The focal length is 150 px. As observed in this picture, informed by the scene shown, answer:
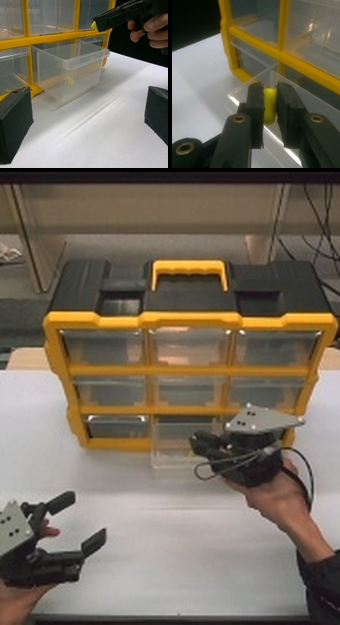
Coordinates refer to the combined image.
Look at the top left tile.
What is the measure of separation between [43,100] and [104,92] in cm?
14.0

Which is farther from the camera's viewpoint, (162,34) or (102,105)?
(102,105)

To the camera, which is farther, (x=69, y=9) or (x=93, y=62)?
(x=69, y=9)

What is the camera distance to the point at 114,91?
1.205 feet

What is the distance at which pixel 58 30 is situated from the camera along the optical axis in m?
0.309

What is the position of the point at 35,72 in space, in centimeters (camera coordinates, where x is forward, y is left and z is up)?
(28.8, 9.4, 2.2)

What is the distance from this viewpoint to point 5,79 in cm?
26.0

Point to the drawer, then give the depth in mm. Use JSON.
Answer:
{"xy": [68, 70], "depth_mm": 240}

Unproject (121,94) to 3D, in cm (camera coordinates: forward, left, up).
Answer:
(36.0, -8.7, -2.4)

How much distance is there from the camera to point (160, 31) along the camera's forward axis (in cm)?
25.0

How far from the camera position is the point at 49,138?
226 mm

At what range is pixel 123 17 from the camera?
233 mm

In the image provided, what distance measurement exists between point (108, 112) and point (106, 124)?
1.36 inches

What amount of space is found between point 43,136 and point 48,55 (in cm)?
12.6

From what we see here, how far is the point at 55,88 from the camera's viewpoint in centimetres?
26.3

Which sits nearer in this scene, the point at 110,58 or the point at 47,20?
the point at 47,20

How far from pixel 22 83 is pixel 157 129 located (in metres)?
0.258

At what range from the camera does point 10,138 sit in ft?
0.225
